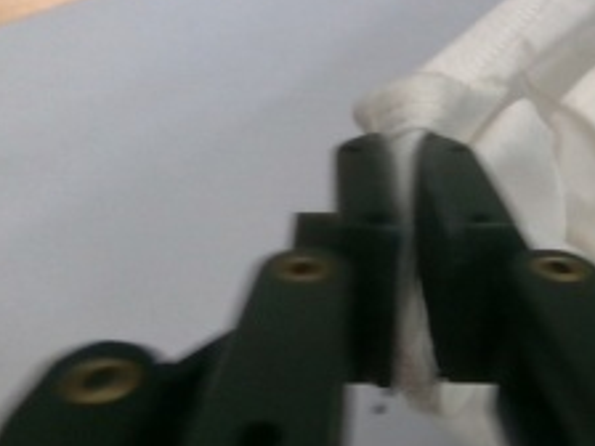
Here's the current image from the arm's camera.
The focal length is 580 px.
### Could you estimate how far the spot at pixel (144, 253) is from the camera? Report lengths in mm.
233 millimeters

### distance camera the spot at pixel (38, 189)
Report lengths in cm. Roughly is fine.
24 centimeters

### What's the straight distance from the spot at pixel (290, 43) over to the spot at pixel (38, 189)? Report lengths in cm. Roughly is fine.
14 centimeters

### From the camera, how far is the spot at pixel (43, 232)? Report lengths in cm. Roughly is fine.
23 centimeters

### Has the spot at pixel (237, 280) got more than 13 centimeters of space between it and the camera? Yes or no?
yes

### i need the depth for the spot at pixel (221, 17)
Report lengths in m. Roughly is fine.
0.30 meters

